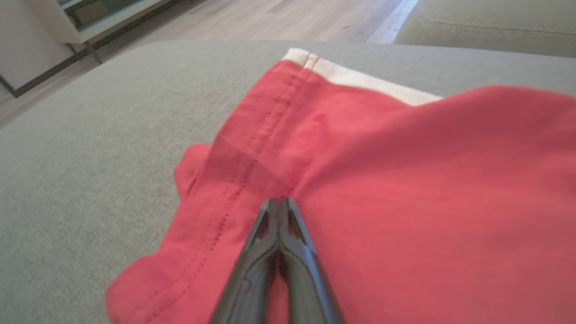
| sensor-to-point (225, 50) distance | 32 centimeters. |
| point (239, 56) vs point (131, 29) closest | Point (239, 56). |
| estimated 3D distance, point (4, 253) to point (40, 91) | 191 centimeters. |
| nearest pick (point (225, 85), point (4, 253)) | Point (4, 253). |
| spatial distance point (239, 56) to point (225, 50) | 4 centimeters. |
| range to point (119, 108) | 25 centimeters. |
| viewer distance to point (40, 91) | 148 centimeters. |
